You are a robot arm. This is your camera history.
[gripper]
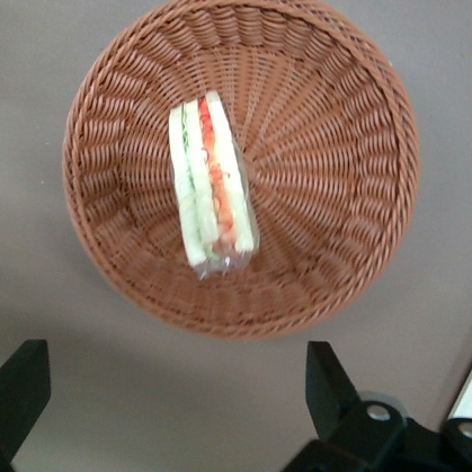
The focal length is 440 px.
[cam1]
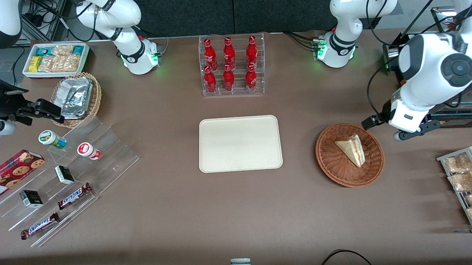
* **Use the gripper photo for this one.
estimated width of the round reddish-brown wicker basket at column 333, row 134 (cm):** 28.8
